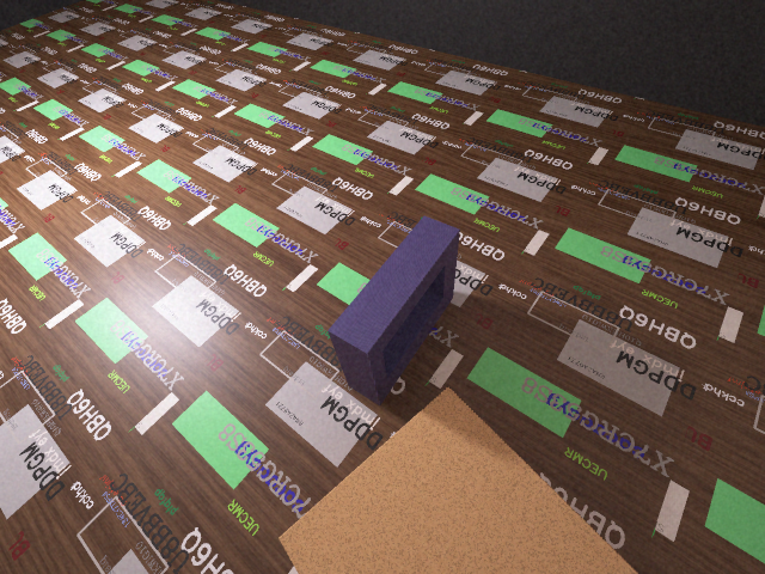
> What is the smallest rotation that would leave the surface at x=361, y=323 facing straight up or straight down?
0°
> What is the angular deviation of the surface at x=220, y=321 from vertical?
90°
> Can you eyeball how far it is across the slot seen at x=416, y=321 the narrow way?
0.046 m
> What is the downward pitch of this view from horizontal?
53°
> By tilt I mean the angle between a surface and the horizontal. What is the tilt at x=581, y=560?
0°
